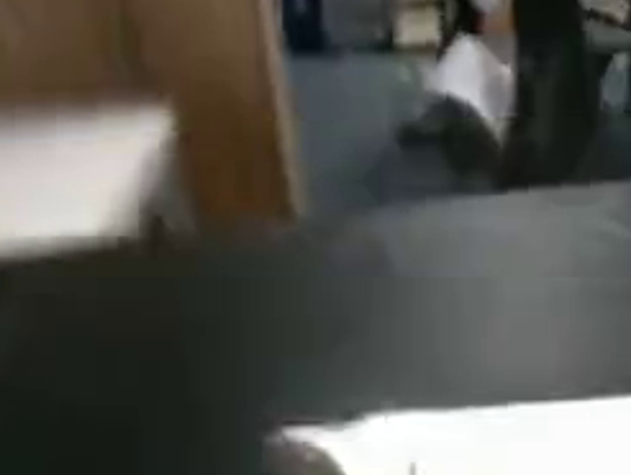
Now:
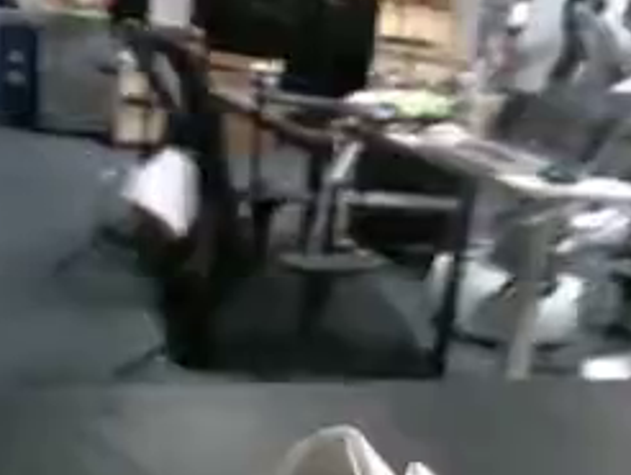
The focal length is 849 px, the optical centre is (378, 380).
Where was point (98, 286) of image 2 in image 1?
[413, 185]
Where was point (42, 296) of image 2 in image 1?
[364, 201]
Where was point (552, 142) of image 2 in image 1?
out of view
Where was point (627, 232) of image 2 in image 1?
out of view
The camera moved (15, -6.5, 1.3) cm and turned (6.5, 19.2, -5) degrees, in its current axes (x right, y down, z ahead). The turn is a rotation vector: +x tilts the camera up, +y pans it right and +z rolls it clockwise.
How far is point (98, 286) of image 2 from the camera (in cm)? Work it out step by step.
In image 1: (413, 185)
Lens distortion: small
Without the rotation = (413, 185) rotated by (-6.5, -19.2, 5) degrees = (137, 270)
Parallax in x = 137 - 98 = 39 px
Pixels from centre = 137 - 378 = -241 px
Depth = (focal length * move right - pixels from centre * move ahead) / parallax = (849 * 15 - (-241) * 1.3) / 39 = (12735 - (-313.3)) / 39 = 13048.3 / 39 = 334.6 cm
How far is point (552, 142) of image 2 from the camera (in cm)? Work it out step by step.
In image 1: out of view, so can't triangulate
Depth ≈ 207.4 cm
